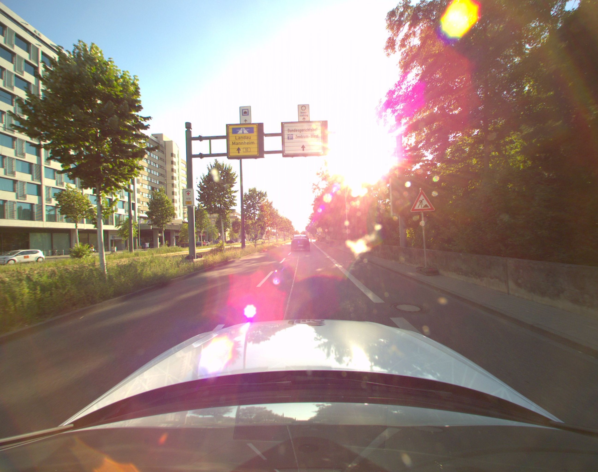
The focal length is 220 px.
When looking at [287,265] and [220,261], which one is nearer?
[287,265]

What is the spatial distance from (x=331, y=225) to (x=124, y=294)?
3733 centimetres

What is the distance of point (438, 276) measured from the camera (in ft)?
24.0

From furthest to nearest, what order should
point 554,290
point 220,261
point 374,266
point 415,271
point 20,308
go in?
point 220,261
point 374,266
point 415,271
point 20,308
point 554,290

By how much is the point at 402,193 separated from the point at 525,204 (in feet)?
19.1

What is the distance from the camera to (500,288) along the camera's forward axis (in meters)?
5.21

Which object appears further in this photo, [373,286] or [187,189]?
[187,189]

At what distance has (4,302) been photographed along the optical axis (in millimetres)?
4708

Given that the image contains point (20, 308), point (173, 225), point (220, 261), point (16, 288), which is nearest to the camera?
point (20, 308)

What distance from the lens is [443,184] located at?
460 inches

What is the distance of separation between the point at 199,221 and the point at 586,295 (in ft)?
127

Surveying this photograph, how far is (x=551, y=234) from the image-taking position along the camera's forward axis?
17.7 ft

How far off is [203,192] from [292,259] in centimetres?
842

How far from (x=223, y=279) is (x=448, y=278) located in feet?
24.6

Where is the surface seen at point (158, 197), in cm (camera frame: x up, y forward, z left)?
(444, 2677, 1734)

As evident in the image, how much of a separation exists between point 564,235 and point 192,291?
9624 millimetres

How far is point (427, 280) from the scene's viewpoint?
6.75m

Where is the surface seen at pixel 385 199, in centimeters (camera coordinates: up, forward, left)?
(229, 1483, -544)

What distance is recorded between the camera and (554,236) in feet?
17.7

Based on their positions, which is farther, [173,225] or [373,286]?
[173,225]

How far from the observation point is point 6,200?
28.4 metres

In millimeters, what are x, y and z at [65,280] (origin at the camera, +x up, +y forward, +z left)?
(-1068, 5268, 5586)

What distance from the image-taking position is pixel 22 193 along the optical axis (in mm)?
30085
